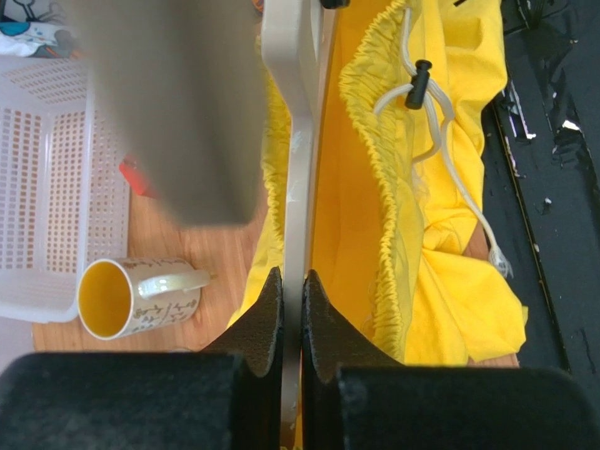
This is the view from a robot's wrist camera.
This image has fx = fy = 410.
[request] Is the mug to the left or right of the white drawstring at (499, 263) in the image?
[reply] left
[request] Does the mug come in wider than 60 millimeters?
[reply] yes
